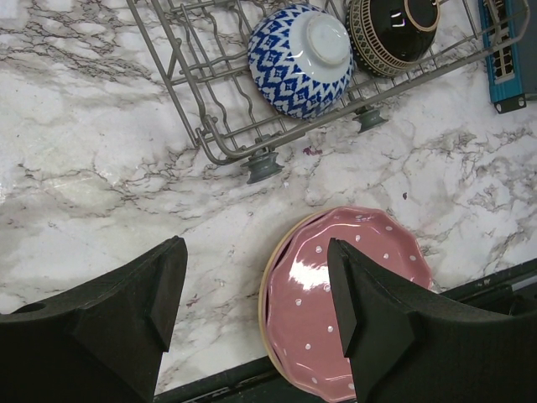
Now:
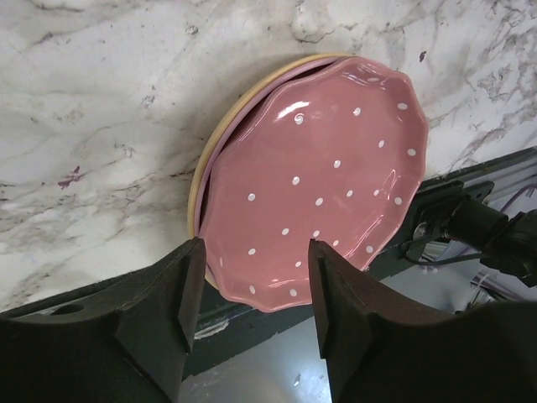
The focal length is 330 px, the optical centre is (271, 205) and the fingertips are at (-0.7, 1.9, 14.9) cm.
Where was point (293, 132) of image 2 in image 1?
[316, 257]
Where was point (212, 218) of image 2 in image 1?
[273, 317]
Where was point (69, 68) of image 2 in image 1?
[194, 242]
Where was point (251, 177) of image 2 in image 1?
[295, 288]
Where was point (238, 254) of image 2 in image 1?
[298, 348]
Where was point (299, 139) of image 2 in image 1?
[323, 261]
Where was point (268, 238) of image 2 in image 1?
[319, 335]
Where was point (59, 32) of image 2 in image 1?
[190, 227]
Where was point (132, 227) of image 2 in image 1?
[225, 333]
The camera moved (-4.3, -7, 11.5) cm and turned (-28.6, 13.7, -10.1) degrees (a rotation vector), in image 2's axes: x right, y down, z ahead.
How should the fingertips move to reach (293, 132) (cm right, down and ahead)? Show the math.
In image 1: (316, 257)
Lens distortion: small
With the camera's turn undone = (316, 257) rotated by (28.6, -13.7, 10.1) degrees = (241, 88)
Parallax in x = 241 − 293 = -52 px
Pixels from centre = 241 − 271 = -30 px
Depth = (focal length × move right − pixels from centre × move ahead) ÷ parallax = (330 × (-4.3) − (-30) × 11.5) ÷ (-52) = (-1419 − (-345)) ÷ (-52) = -1074 ÷ (-52) = 20.7 cm
Right of the camera = (x − centre x) × depth ÷ focal length = (293 − 271) × 20.7 ÷ 330 = 1.4 cm
Down from the camera = (y − centre y) × depth ÷ focal length = (132 − 205) × 20.7 ÷ 330 = -4.6 cm
Offset = (right, down, depth) − fingertips = (1.4, -4.6, 20.7) − (-0.7, 1.9, 14.9) = (2.1, -6.5, 5.8) cm
Is that point where the fingertips would close? no
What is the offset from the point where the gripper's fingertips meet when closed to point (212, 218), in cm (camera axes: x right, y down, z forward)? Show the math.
In image 1: (273, 317)
Lens distortion: small
With the camera's turn undone = (273, 317) rotated by (28.6, -13.7, 10.1) degrees = (188, 140)
Parallax in y = 140 − 218 = -78 px
Pixels from centre = 140 − 205 = -65 px
Depth = (focal length × move down − pixels from centre × move ahead) ÷ parallax = (330 × (-7) − (-65) × 11.5) ÷ (-78) = (-2310 − (-747.5)) ÷ (-78) = -1562.5 ÷ (-78) = 20.0 cm
Right of the camera = (x − centre x) × depth ÷ focal length = (212 − 271) × 20.0 ÷ 330 = -3.6 cm
Down from the camera = (y − centre y) × depth ÷ focal length = (218 − 205) × 20.0 ÷ 330 = 0.8 cm
Offset = (right, down, depth) − fingertips = (-3.6, 0.8, 20.0) − (-0.7, 1.9, 14.9) = (-2.9, -1.1, 5.1) cm
Is that point where the fingertips would close? no
